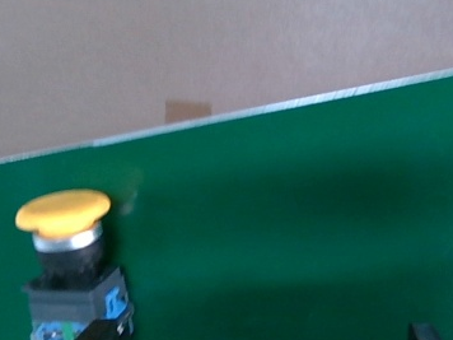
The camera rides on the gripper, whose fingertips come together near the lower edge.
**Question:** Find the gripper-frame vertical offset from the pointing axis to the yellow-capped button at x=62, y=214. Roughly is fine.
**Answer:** 3 centimeters up

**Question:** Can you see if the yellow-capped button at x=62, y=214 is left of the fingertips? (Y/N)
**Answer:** Y

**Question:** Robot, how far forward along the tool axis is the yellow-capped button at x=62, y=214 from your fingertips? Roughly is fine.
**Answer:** 6 centimeters

